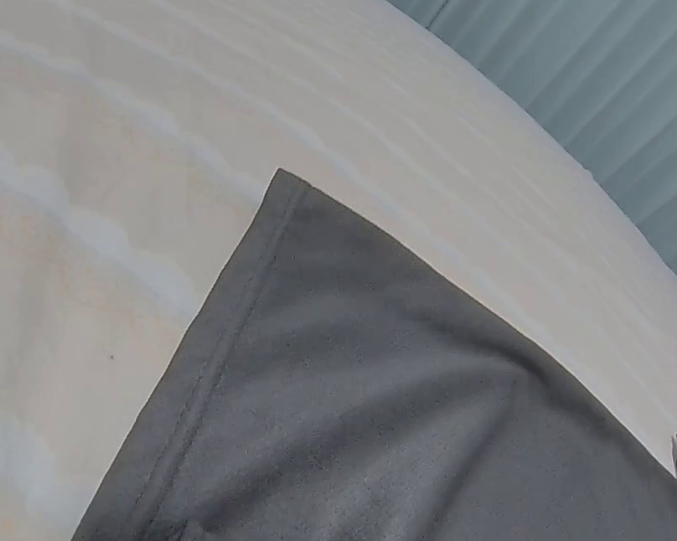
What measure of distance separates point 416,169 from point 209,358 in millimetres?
250

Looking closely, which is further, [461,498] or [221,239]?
[221,239]

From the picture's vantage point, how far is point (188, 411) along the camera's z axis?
11.3 cm

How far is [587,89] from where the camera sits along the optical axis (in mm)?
1309

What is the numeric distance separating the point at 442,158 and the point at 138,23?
264 millimetres

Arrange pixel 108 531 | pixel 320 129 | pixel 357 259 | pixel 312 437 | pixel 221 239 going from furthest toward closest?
1. pixel 320 129
2. pixel 357 259
3. pixel 221 239
4. pixel 312 437
5. pixel 108 531

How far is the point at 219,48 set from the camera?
302 millimetres

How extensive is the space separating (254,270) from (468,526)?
0.414 feet

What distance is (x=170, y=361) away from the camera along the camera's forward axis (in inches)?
4.90

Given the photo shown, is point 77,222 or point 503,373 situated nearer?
point 77,222

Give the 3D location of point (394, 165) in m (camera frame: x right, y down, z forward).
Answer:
(0.040, -0.075, 0.317)

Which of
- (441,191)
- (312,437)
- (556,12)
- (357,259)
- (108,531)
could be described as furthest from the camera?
(556,12)

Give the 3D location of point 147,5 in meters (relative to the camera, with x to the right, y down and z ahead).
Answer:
(-0.138, -0.212, 0.302)

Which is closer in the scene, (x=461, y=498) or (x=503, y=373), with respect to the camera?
(x=461, y=498)

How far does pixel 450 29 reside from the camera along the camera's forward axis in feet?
4.41

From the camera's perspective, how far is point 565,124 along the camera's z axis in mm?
1383

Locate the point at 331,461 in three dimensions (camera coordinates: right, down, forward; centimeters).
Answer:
(-0.1, 5.9, 12.6)

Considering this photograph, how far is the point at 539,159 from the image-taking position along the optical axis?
0.71 metres

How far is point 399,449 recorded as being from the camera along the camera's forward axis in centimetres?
14.4

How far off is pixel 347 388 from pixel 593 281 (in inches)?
16.03

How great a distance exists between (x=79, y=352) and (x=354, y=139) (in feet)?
0.80

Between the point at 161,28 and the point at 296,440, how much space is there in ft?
0.97

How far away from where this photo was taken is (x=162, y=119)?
0.673 feet
